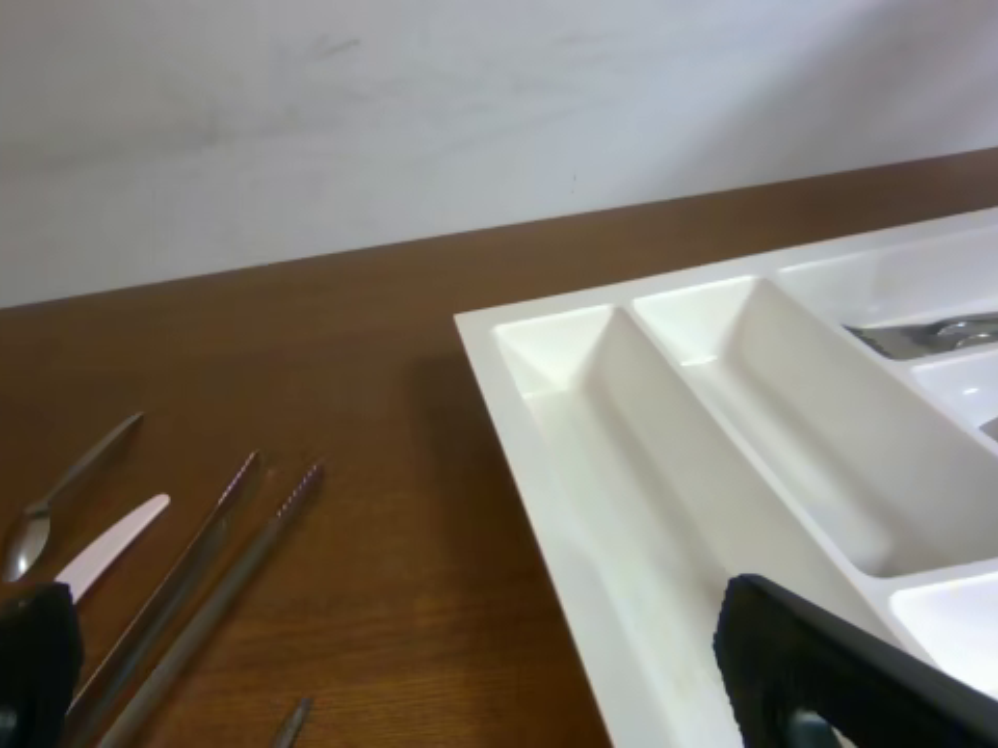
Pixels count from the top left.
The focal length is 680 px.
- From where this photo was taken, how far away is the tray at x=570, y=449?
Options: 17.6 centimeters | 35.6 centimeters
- 35.6 centimeters
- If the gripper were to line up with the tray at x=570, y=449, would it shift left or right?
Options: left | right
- right
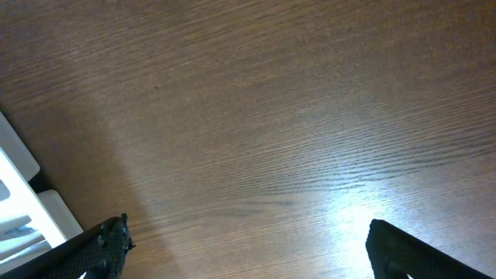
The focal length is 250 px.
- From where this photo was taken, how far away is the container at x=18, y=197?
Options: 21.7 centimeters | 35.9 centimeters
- 21.7 centimeters
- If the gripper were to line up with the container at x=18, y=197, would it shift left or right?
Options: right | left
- left
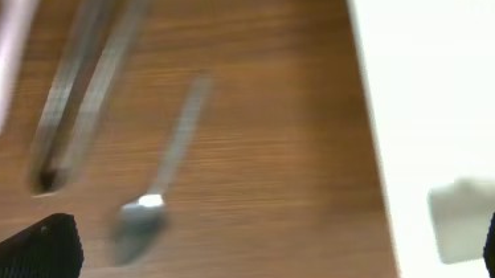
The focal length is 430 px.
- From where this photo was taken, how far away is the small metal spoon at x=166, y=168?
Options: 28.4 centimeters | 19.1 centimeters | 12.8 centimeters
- 28.4 centimeters
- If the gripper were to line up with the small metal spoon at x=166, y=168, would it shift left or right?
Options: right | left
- left
